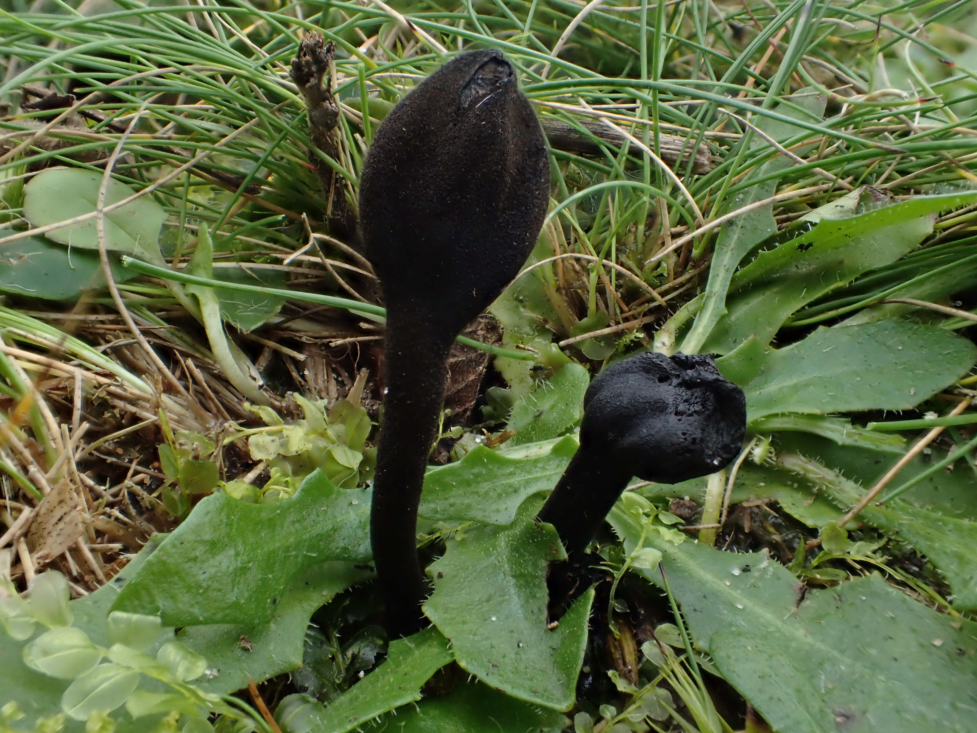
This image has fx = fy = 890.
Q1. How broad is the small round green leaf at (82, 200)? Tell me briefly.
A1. The small round green leaf at (82, 200): about 9mm.

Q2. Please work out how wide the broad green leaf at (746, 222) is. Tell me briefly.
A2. About 7mm.

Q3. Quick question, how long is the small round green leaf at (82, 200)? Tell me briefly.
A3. I'd put the small round green leaf at (82, 200) at 17mm.

